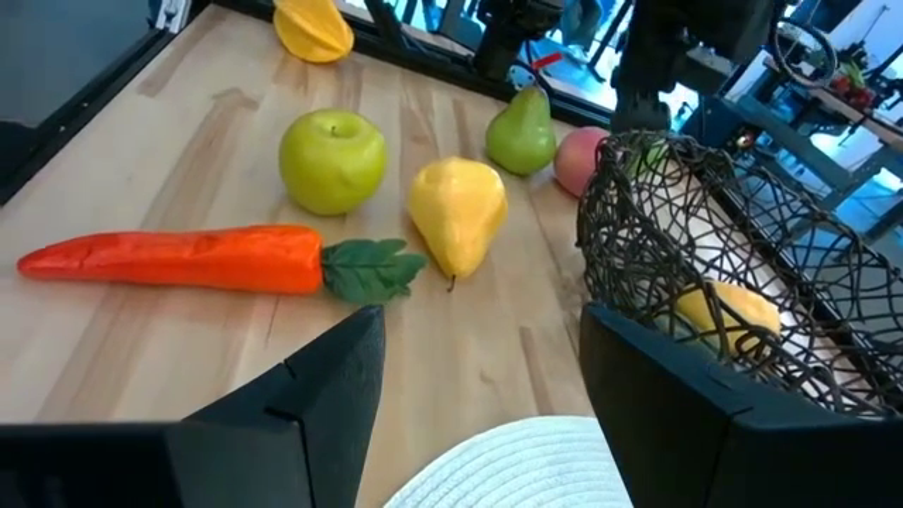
[request] Gripper needs to go left or right to reach the red carrot at pixel (256, 258)?
[reply] left
[request] How far left/right must the TCP travel to sit in line with the smooth yellow pear at pixel (456, 198) (millimeters)?
[reply] left 7 millimetres
[request] Would the hand remain short of the green apple at pixel (333, 143) following a 100 millimetres forward move along its axis? (yes/no)
[reply] yes
[request] For alignment with the green apple at pixel (333, 143), how much vertical motion in the tool frame does the gripper need (millimeters)?
[reply] up 18 millimetres
[request] How far from the camera would you say the red carrot at pixel (256, 258) is (millimeters)?
[reply] 254 millimetres
